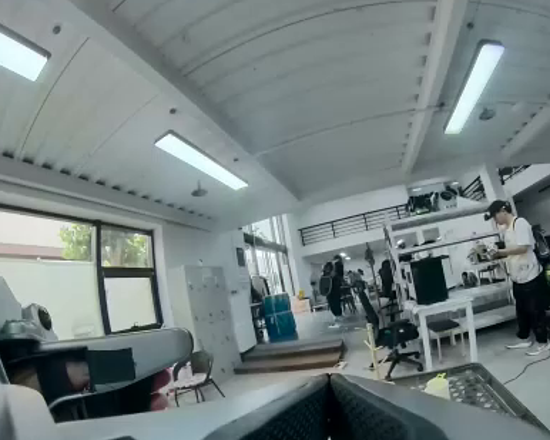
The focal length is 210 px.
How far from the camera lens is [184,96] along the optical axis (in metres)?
1.529

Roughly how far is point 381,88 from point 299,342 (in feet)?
11.910

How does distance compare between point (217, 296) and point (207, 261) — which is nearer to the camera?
point (217, 296)

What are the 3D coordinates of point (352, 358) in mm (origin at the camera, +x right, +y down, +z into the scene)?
(992, 1871, 2383)

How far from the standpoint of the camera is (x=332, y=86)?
177.4cm

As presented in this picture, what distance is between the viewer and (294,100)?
192.4 centimetres

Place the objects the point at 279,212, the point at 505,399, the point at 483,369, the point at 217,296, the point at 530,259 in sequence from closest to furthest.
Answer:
the point at 505,399
the point at 483,369
the point at 530,259
the point at 217,296
the point at 279,212

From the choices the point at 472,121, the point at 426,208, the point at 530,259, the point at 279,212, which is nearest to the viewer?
the point at 530,259

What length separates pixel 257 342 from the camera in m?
3.894

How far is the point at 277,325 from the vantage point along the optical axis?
3.997 m

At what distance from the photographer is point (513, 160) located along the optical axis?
7.584 ft

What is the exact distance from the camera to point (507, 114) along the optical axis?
1.684 meters

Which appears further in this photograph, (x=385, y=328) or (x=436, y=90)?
(x=385, y=328)

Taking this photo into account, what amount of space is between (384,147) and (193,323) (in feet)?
11.449

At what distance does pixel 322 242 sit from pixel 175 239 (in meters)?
3.679

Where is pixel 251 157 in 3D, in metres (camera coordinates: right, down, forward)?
(-0.258, -0.666, 2.386)

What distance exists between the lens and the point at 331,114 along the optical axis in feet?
6.936

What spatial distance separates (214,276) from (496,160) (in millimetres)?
5082

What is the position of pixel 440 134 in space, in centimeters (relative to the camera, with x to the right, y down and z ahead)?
(206.3, -126.1, 229.4)

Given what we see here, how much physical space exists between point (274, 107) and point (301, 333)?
3.722 metres

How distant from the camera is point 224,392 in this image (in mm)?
2278

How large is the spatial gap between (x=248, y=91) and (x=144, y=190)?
1989 mm

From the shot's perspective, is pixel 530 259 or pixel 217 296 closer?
pixel 530 259
